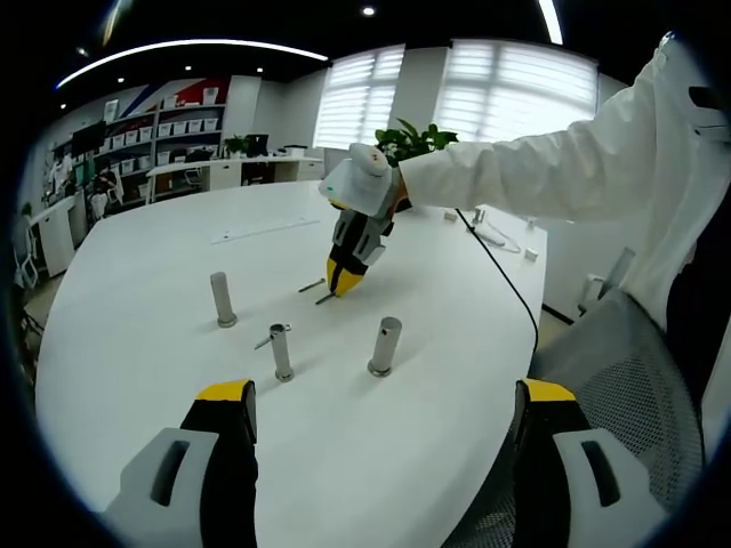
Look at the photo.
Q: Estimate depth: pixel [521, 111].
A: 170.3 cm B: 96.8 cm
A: A
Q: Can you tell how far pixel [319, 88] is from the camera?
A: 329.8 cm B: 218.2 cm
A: A
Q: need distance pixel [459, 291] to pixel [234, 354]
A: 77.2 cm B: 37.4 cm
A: B
